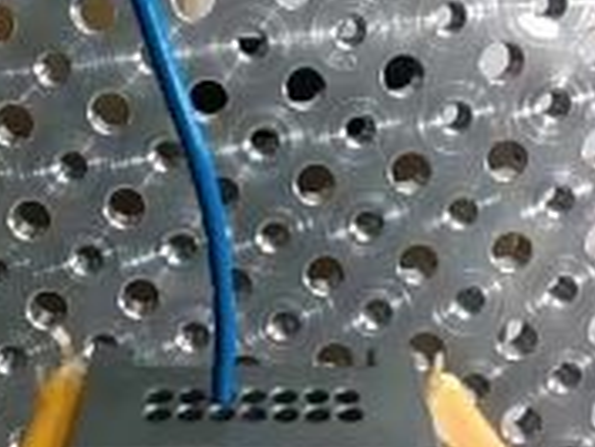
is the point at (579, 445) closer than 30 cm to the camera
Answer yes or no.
Yes.

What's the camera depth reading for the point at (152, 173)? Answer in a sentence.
The distance between the lens and the point at (152, 173) is 20.8 cm.

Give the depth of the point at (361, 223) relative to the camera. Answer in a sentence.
Seen from the camera, the point at (361, 223) lies at a depth of 21.8 cm.

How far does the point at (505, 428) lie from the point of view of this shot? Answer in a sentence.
The point at (505, 428) appears at a camera distance of 23.0 cm.

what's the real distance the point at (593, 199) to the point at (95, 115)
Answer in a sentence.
A string stretched from the point at (593, 199) to the point at (95, 115) would measure 10.6 cm.

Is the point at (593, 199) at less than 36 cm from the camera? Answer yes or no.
Yes.

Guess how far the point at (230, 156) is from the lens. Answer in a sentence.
The estimated depth of the point at (230, 156) from the camera is 20.9 cm.

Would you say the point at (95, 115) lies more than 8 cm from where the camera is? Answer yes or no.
Yes.

